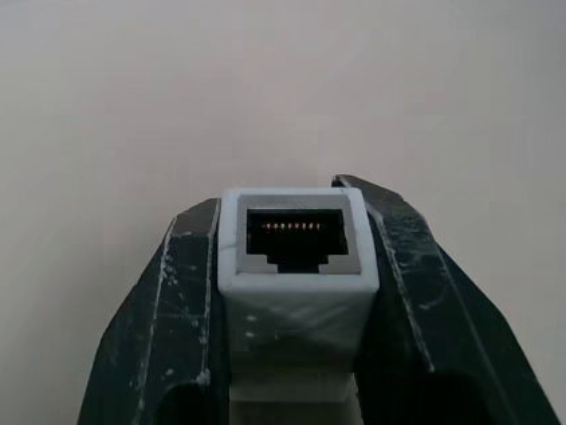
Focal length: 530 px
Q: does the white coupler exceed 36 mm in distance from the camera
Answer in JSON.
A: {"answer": true}
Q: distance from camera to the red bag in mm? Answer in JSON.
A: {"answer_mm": null}
